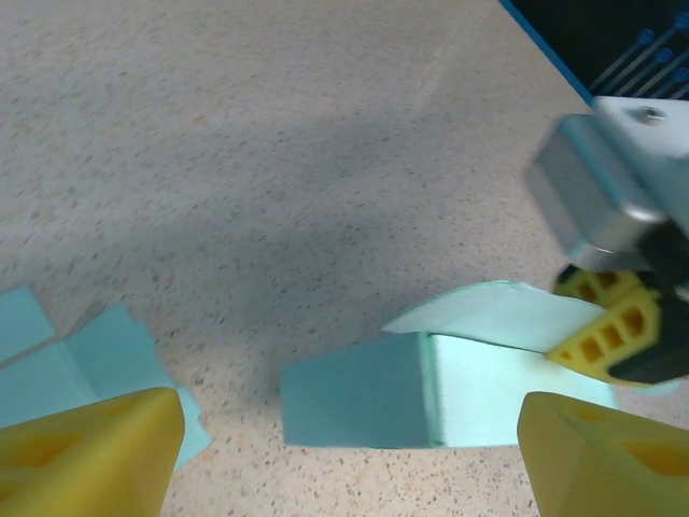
From where the camera stands, is the surface at <567, 361> or the surface at <673, 335> closer? Tell me briefly.
Answer: Closer: the surface at <673, 335>
How far away does the box near <361, 404> sit from the point where this was shot? Tell me briefly.
Answer: Roughly 17.0 cm from the viewpoint.
how far is it the surface at <309, 86> to the box near <361, 404>
Tell me briefly.
Answer: Straight line: 33.7 cm.
